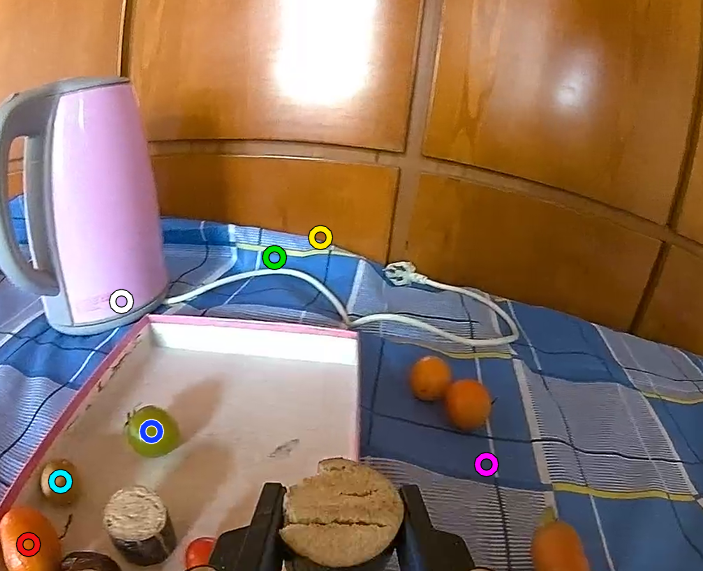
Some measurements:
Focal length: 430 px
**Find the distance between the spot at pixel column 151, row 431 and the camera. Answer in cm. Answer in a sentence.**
The scene depth at the spot at pixel column 151, row 431 is 22.4 cm.

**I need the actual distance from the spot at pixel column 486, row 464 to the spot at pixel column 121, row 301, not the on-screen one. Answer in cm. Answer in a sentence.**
The 3D distance between the spot at pixel column 486, row 464 and the spot at pixel column 121, row 301 comes to 34.7 cm.

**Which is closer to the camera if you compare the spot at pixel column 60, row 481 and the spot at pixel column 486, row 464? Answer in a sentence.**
Between the spot at pixel column 60, row 481 and the spot at pixel column 486, row 464, the one more in the foreground is the spot at pixel column 60, row 481.

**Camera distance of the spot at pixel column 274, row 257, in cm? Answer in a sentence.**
The distance between the lens and the spot at pixel column 274, row 257 is 54.0 cm.

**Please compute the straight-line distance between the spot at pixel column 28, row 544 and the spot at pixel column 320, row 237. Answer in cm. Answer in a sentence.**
The estimated distance from the spot at pixel column 320, row 237 to the spot at pixel column 28, row 544 is 47.3 cm.

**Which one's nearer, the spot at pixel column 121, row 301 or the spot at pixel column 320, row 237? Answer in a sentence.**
Between the spot at pixel column 121, row 301 and the spot at pixel column 320, row 237, the one closer to the camera is the spot at pixel column 121, row 301.

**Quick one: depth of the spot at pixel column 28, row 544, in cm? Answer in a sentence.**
The z-distance from the camera to the spot at pixel column 28, row 544 is 12.9 cm.

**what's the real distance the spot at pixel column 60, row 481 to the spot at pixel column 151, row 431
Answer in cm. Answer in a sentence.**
A straight line from the spot at pixel column 60, row 481 to the spot at pixel column 151, row 431 would be 6.5 cm long.

